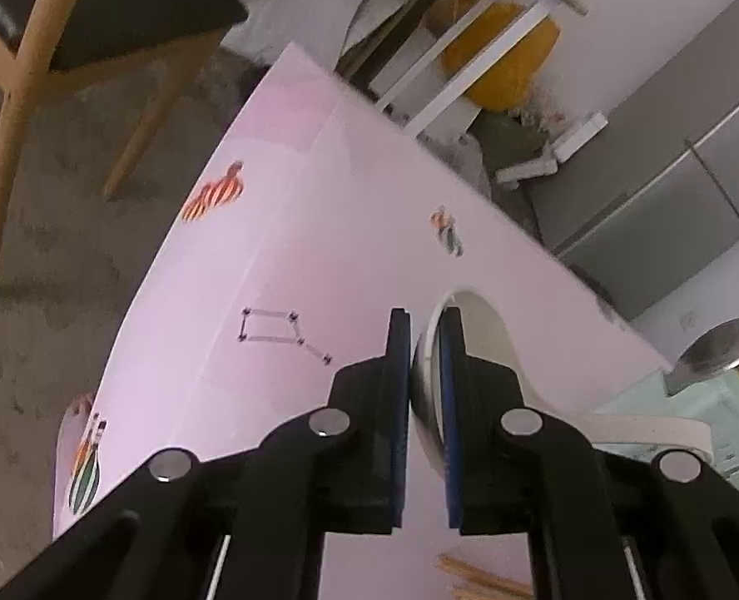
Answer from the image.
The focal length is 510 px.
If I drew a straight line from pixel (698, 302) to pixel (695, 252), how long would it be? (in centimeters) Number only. 25.3
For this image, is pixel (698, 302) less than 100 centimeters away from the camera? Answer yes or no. No.
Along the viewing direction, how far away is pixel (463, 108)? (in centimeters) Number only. 169.6
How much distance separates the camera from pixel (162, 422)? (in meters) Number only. 0.205
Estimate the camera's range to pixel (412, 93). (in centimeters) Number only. 167.7
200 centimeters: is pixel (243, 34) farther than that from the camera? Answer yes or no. No.
